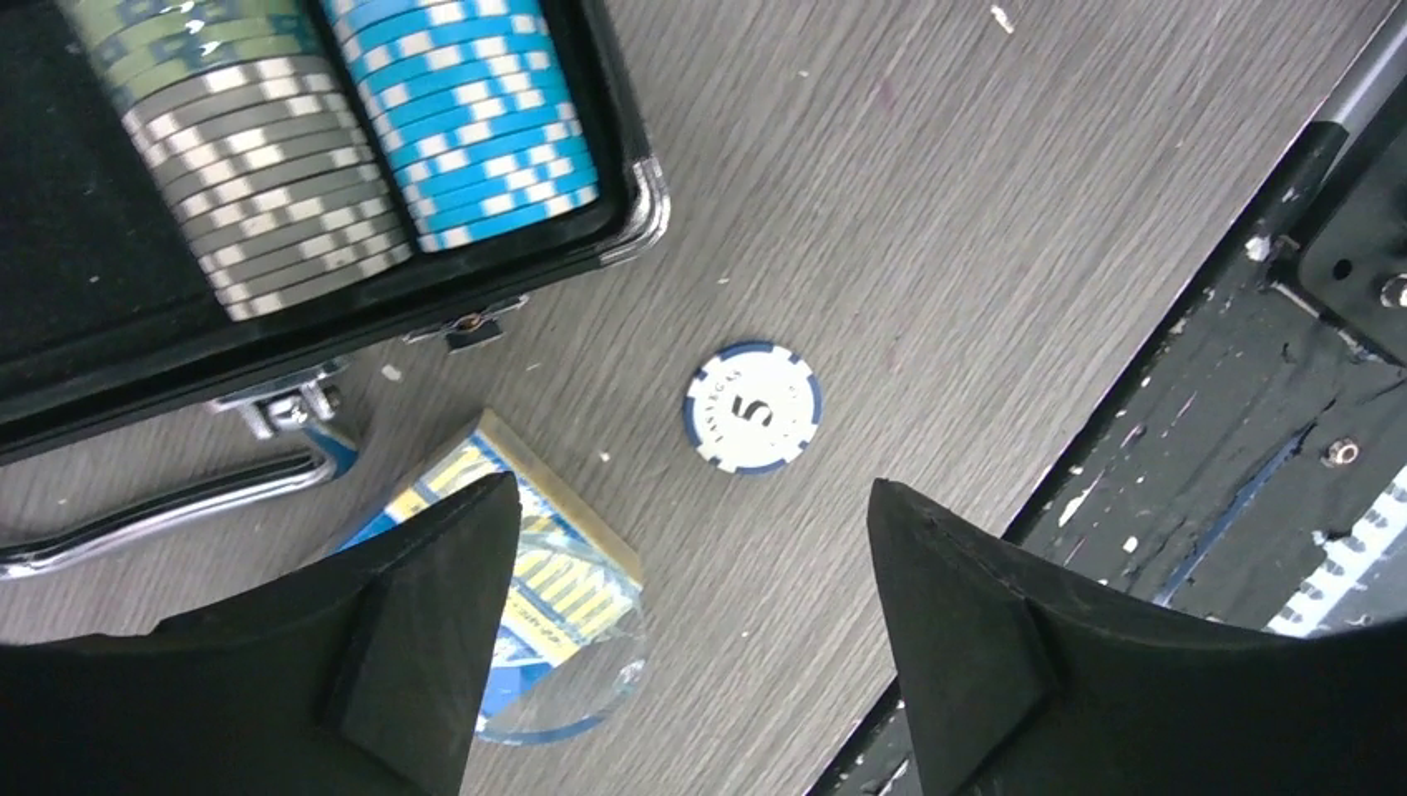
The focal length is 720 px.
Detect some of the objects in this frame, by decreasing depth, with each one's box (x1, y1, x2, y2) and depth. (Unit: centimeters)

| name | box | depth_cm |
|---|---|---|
| white poker chip | [684, 342, 823, 476] | 20.8 |
| blue and yellow box | [340, 410, 642, 720] | 19.1 |
| blue poker chip | [416, 159, 599, 234] | 15.0 |
| gray poker chip | [217, 231, 408, 305] | 14.3 |
| blue poker chip | [420, 186, 599, 252] | 14.0 |
| gray poker chip | [227, 244, 411, 320] | 14.0 |
| gray poker chip | [199, 214, 405, 289] | 13.9 |
| blue poker chip | [395, 119, 584, 196] | 13.7 |
| gray poker chip | [202, 197, 392, 270] | 13.6 |
| blue poker chip | [373, 86, 576, 166] | 13.5 |
| gray poker chip | [189, 181, 388, 257] | 13.5 |
| gray poker chip | [181, 164, 385, 240] | 13.4 |
| blue poker chip | [382, 101, 576, 169] | 13.4 |
| gray poker chip | [161, 128, 367, 204] | 13.2 |
| gray poker chip | [171, 146, 373, 222] | 13.2 |
| blue poker chip | [367, 70, 569, 128] | 13.2 |
| gray poker chip | [139, 73, 338, 146] | 13.2 |
| gray poker chip | [149, 111, 358, 186] | 13.1 |
| gray poker chip | [121, 55, 333, 136] | 12.9 |

